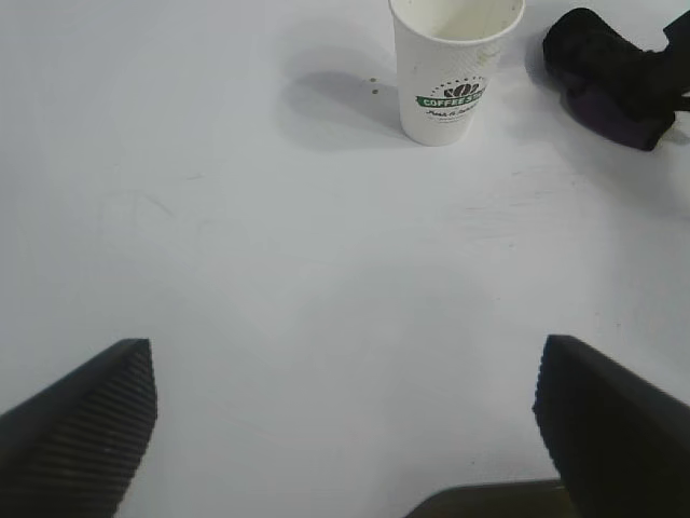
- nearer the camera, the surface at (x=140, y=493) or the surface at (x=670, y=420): The surface at (x=670, y=420)
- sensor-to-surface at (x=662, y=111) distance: 0.422 metres
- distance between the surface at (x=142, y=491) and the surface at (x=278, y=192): 0.220 metres
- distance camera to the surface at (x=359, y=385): 0.358 metres
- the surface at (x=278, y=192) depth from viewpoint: 0.429 metres
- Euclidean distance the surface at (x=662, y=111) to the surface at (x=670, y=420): 0.404 metres
